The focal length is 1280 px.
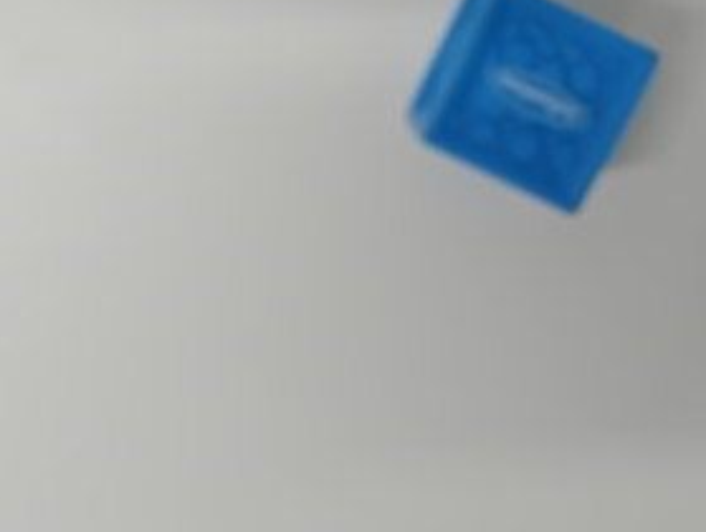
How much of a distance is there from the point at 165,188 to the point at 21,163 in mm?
48

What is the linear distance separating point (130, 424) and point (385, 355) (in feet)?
0.305

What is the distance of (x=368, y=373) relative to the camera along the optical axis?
44.9 cm

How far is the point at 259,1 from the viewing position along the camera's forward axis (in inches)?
16.45

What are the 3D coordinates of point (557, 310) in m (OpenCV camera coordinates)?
(0.071, 0.015, 0.445)

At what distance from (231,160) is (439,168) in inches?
2.76

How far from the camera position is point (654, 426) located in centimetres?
45.6

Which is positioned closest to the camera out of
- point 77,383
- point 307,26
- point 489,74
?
point 489,74

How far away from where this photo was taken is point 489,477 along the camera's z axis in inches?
18.08

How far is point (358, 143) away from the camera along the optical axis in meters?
0.430

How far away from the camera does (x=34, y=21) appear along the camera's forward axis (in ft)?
1.370

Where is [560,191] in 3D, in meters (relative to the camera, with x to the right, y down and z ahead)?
(0.063, -0.023, 0.385)

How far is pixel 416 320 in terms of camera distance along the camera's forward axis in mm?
445

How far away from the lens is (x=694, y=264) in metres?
0.442

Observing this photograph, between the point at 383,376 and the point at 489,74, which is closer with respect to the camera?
the point at 489,74

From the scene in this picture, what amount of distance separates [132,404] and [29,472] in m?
0.045

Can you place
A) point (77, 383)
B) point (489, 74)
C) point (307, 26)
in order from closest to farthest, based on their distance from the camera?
point (489, 74) → point (307, 26) → point (77, 383)

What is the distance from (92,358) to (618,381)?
0.185 metres

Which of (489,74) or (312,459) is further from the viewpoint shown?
(312,459)

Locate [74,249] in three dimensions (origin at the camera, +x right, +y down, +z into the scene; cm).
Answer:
(-9.5, -0.6, 43.6)

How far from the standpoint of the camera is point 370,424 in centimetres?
45.3

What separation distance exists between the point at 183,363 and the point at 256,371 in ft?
0.084
